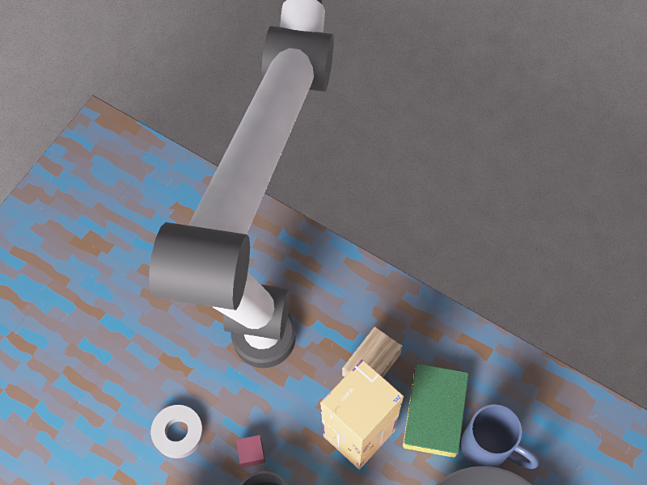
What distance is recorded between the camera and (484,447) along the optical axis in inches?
49.70

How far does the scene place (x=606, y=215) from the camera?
7.937 feet

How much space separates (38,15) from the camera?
2.703 meters

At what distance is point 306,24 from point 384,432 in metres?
0.523

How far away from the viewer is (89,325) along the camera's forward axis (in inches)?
52.99

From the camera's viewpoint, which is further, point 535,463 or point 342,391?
point 535,463

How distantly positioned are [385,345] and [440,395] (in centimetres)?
10.1

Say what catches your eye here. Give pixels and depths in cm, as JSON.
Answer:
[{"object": "box", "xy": [361, 413], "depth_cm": 108.4}, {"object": "mug", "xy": [495, 438], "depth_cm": 126.7}]

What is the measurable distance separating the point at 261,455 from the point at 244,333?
170mm

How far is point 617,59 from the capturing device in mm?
2607

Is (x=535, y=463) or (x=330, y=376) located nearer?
(x=535, y=463)

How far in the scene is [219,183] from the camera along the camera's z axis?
2.895 feet

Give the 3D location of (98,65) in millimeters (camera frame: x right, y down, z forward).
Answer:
(-639, -502, 2631)

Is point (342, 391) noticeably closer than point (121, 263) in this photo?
Yes

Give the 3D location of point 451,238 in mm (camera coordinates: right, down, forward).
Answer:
(332, -9, 2401)

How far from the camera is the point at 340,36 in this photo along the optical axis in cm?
265.4

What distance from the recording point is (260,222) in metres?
1.405

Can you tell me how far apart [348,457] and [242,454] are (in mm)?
143
